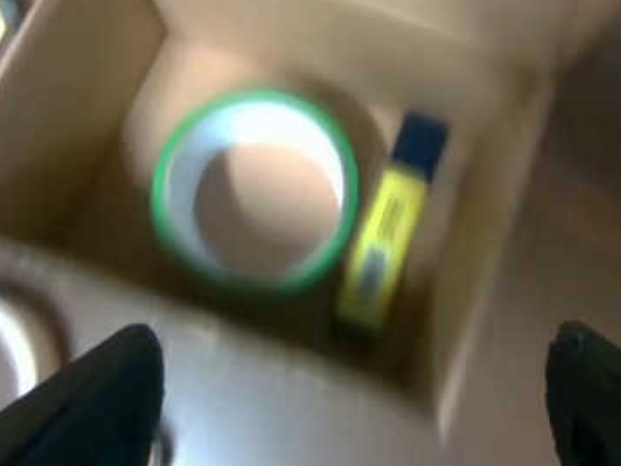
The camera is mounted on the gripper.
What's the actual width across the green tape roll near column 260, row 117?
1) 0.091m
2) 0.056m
1) 0.091m
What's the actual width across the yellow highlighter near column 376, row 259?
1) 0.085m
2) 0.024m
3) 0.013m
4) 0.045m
2) 0.024m
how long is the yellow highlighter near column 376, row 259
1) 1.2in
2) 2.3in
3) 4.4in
3) 4.4in
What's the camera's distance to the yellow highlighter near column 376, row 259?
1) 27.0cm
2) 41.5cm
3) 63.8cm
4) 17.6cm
1) 27.0cm
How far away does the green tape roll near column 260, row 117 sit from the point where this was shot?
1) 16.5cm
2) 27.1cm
2) 27.1cm
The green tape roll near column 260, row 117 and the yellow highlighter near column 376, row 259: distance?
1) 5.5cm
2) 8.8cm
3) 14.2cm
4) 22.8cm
2) 8.8cm
